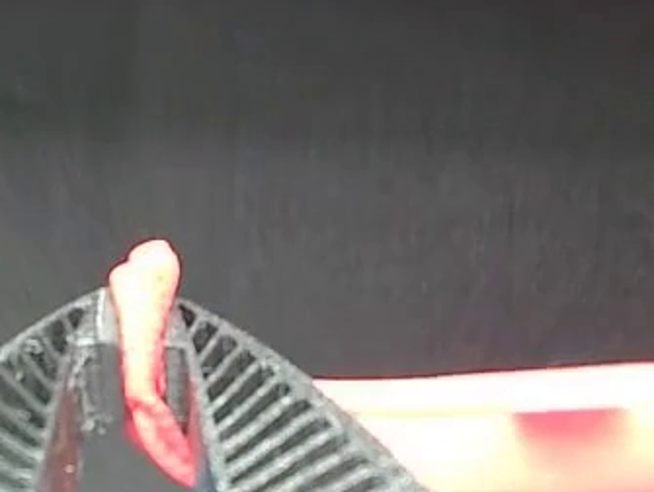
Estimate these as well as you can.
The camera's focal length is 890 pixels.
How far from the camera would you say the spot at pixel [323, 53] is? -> 29.1 cm
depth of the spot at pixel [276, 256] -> 27.8 cm
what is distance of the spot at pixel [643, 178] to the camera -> 28.8 cm
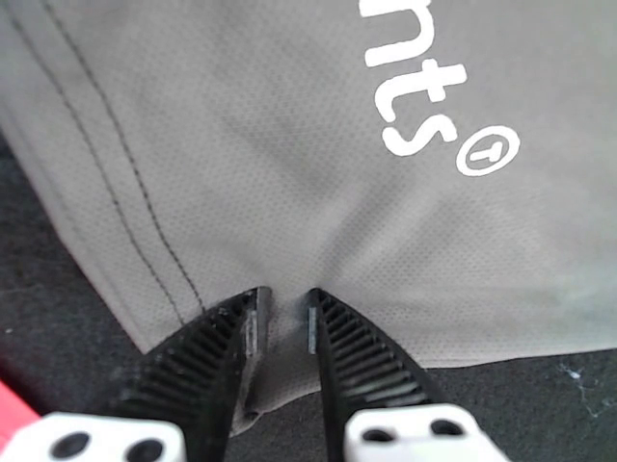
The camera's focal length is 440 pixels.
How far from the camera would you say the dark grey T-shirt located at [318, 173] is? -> 14.6 cm
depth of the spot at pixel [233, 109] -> 13.5 cm
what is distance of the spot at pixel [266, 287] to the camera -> 15.5 cm
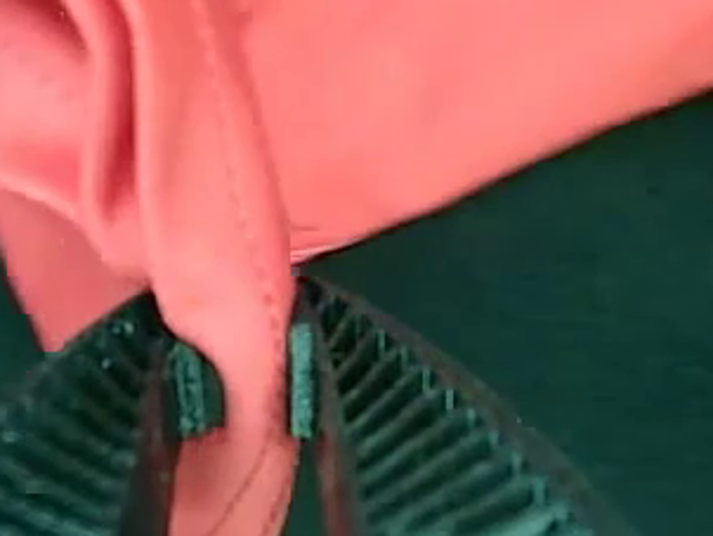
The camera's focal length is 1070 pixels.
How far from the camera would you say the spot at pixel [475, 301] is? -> 24.7 cm
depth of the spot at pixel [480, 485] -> 9.7 cm
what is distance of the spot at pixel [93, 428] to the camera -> 10.2 cm
